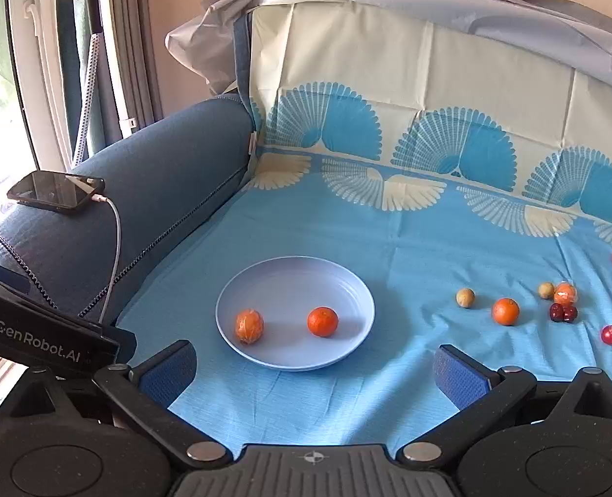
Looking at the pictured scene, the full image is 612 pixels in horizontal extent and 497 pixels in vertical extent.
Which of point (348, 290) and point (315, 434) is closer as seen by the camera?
point (315, 434)

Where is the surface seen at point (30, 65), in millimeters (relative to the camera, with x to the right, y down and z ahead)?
(-871, -583, 803)

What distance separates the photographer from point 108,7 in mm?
661

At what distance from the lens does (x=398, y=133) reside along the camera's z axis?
72.6 centimetres

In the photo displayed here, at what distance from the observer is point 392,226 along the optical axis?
0.63m

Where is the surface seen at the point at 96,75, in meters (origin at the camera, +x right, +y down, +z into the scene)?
(-0.547, -0.452, 0.766)

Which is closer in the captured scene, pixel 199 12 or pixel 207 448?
pixel 207 448

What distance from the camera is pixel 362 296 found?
46.8 cm

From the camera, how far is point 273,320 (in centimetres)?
45.1

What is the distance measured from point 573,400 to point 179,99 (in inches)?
49.28

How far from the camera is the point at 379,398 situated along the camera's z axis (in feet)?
1.16

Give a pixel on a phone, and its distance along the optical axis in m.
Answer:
(56, 190), 0.415 m

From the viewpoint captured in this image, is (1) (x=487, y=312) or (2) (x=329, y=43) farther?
(2) (x=329, y=43)

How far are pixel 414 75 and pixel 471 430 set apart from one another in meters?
0.74

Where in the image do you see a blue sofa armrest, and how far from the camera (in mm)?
(162, 185), 546 mm

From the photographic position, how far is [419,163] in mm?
738

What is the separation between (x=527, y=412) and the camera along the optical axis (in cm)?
7.5

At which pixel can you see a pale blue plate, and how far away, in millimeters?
(343, 276), 498 millimeters

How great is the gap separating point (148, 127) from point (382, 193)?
48.0 centimetres

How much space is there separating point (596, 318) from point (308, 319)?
43.7 centimetres
